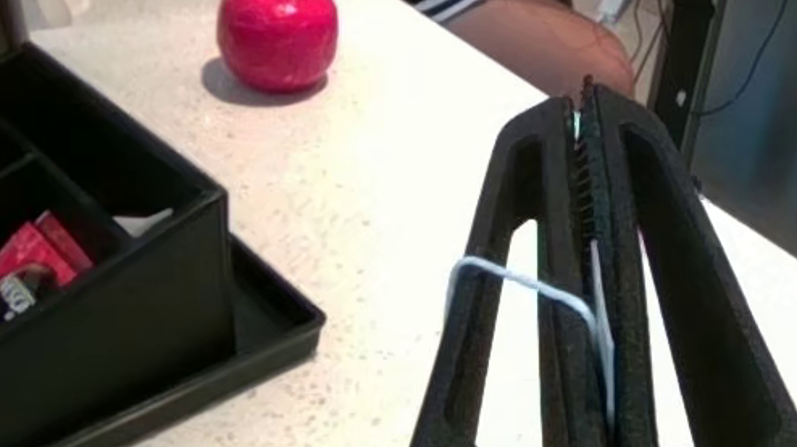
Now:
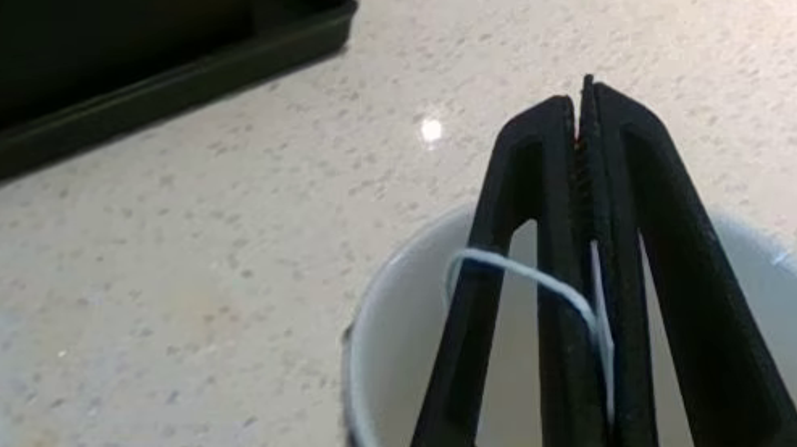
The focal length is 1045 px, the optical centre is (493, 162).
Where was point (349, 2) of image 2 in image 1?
[318, 316]
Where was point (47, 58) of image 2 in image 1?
[62, 393]
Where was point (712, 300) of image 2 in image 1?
on the gripper
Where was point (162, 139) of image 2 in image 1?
out of view
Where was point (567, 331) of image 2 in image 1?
on the gripper
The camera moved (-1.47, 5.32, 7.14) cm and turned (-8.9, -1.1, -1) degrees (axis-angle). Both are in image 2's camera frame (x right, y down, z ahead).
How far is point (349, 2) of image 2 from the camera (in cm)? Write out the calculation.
In image 1: (318, 316)
Lens distortion: small
Corrected for the turn = (318, 316) rotated by (8.9, 1.1, 1) degrees = (339, 150)
Disparity in y = 150 − 2 = 148 px
Pixels from centre = 150 − 162 = -12 px
Depth = (focal length × move down − pixels from centre × move ahead) / disparity = (1045 × 5.32 − (-12) × 7.14) / 148 = (5559.4 − (-85.68)) / 148 = 5645.08 / 148 = 38.1 cm
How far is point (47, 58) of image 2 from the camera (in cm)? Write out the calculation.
In image 1: (62, 393)
Lens distortion: small
Corrected for the turn = (62, 393) rotated by (8.9, 1.1, 1) degrees = (92, 219)
Disparity in y = 219 − 58 = 161 px
Pixels from centre = 219 − 162 = 57 px
Depth = (focal length × move down − pixels from centre × move ahead) / disparity = (1045 × 5.32 − 57 × 7.14) / 161 = (5559.4 − 406.98) / 161 = 5152.42 / 161 = 32.0 cm
